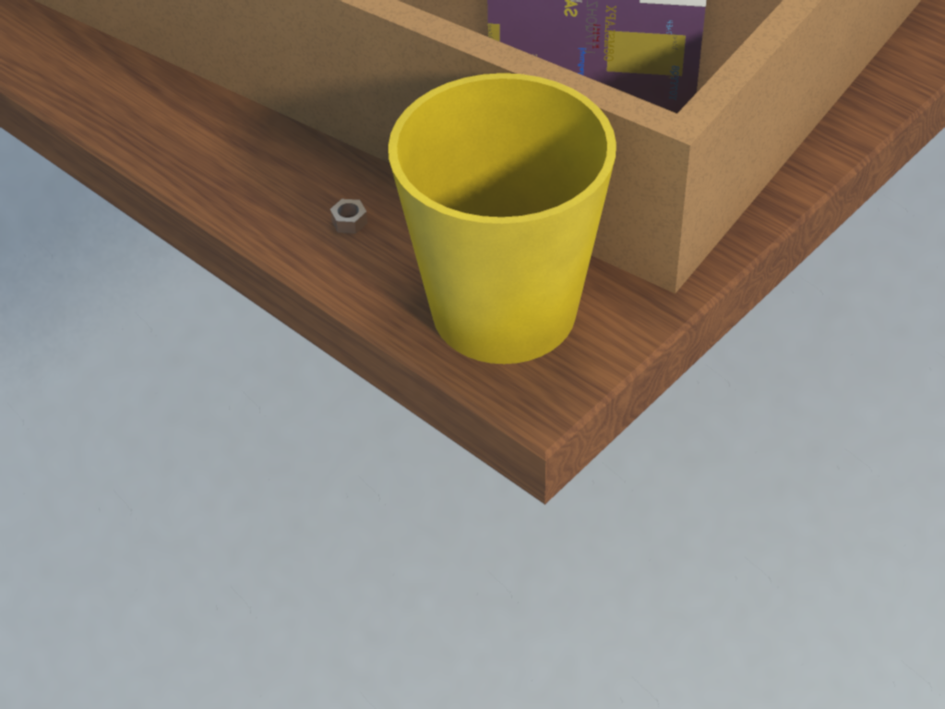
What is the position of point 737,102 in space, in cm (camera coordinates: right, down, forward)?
(9.7, -9.2, 58.6)

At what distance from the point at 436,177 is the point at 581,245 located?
6.7 cm

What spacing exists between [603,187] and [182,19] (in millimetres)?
245

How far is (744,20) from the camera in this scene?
0.728m

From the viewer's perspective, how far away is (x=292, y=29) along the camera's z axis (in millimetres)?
654

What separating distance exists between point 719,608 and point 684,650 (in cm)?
5.2

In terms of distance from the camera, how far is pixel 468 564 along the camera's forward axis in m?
1.397

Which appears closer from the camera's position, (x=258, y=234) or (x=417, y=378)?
(x=417, y=378)

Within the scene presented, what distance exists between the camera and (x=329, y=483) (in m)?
1.460

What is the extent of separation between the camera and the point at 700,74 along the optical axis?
2.306ft

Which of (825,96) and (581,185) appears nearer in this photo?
(581,185)

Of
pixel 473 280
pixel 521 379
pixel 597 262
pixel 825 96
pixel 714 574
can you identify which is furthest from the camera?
pixel 714 574

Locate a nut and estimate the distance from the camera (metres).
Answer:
(349, 210), 0.650 metres

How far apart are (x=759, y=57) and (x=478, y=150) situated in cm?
11.0

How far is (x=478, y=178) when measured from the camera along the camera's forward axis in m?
0.603

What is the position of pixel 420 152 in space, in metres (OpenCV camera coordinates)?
(-0.019, -0.073, 0.577)

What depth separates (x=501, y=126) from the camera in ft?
1.936

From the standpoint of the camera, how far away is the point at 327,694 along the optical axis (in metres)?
1.315
